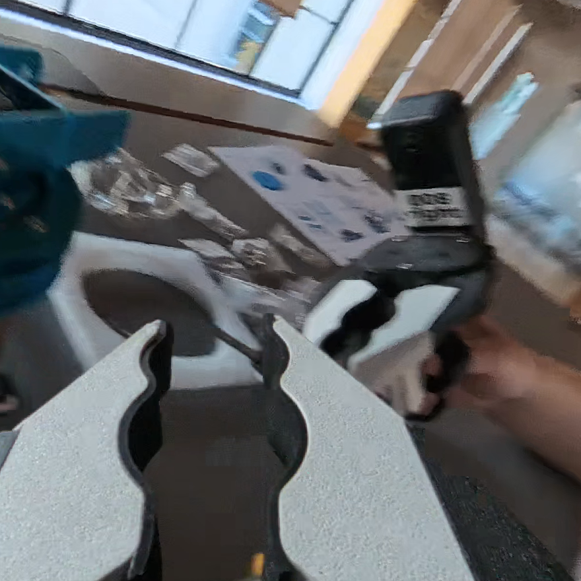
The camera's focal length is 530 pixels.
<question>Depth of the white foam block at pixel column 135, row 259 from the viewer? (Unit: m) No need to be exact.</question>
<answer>0.34 m</answer>
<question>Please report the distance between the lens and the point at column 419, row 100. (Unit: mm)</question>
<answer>326 mm</answer>
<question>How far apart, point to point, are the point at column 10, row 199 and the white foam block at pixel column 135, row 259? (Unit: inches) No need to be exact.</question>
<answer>6 in</answer>
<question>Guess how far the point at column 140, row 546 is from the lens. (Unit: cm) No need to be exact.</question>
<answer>7 cm</answer>
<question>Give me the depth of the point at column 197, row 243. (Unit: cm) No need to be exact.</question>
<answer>42 cm</answer>
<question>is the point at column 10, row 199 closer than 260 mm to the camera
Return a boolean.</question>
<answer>true</answer>
